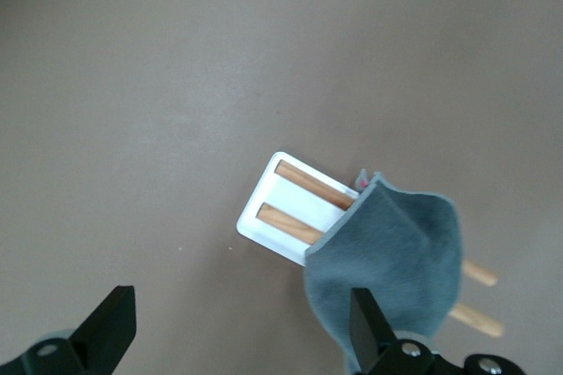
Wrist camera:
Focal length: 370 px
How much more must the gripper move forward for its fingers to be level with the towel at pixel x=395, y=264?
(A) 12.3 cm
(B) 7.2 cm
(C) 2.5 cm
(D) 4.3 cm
A
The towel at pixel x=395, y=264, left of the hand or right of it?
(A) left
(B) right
B
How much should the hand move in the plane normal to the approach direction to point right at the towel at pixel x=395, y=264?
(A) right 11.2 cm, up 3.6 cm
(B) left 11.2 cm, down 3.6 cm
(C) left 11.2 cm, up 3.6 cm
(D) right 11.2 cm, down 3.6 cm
D
